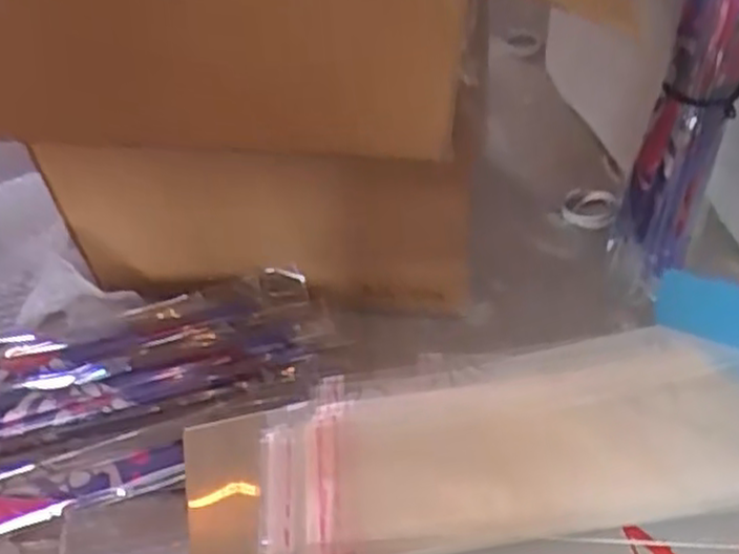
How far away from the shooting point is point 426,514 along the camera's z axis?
18.01 inches

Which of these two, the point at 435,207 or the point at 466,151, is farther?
the point at 435,207

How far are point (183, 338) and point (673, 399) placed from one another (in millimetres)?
773

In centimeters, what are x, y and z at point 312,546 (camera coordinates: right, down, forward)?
(-3.4, 15.9, 45.2)

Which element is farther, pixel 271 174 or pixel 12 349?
pixel 12 349

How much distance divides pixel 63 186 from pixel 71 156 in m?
0.07

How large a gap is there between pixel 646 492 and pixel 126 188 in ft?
2.66

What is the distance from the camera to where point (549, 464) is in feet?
1.55

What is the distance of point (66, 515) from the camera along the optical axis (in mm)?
982

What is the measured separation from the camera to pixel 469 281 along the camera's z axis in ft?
3.81

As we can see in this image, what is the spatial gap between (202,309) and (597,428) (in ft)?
2.52

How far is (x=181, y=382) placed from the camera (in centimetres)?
111.1

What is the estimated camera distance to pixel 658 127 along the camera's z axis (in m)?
1.03

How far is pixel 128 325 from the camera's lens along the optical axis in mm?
1151

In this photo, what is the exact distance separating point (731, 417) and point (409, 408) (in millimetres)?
207

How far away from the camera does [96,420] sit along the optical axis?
106.3 centimetres

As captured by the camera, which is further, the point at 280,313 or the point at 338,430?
the point at 280,313

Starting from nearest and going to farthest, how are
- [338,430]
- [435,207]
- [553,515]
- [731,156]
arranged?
[553,515], [338,430], [435,207], [731,156]

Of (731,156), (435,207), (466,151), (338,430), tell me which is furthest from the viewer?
(731,156)

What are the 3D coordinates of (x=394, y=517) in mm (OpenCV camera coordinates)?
(15, 144, 458)

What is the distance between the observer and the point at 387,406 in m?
0.53

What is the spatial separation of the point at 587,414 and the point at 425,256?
638mm

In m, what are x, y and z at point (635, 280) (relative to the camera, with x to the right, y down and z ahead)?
(0.407, 0.006, 1.179)
